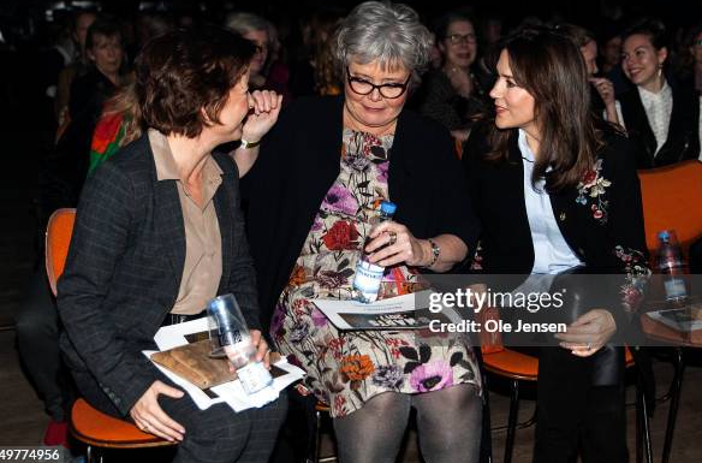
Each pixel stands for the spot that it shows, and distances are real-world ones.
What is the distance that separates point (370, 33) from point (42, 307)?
58.4 inches

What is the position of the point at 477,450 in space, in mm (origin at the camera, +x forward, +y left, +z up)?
(2506, -334, -577)

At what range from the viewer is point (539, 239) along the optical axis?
2.94m

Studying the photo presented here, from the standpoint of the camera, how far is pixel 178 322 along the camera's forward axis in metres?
2.48

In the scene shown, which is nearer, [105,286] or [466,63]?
[105,286]

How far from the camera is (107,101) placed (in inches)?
122

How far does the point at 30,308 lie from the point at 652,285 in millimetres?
2062

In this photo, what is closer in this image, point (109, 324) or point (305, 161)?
point (109, 324)

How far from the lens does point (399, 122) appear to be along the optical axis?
292 centimetres

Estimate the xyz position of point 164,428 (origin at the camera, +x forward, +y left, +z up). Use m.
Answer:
(2.22, 0.44, -0.46)

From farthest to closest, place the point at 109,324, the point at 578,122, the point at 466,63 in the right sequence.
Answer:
the point at 466,63 → the point at 578,122 → the point at 109,324

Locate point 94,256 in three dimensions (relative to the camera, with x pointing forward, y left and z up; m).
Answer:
(2.22, 0.60, -0.06)

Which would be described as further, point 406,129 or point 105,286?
point 406,129

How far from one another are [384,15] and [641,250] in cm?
104

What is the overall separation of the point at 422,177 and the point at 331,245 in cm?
36

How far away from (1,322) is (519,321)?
9.46ft

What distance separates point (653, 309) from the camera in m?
2.95

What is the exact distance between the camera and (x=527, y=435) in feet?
11.6

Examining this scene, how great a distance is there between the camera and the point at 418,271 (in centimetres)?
284

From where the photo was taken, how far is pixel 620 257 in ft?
9.25

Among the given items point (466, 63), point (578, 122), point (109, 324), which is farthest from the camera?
point (466, 63)

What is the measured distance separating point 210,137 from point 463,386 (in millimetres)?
920

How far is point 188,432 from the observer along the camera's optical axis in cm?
224
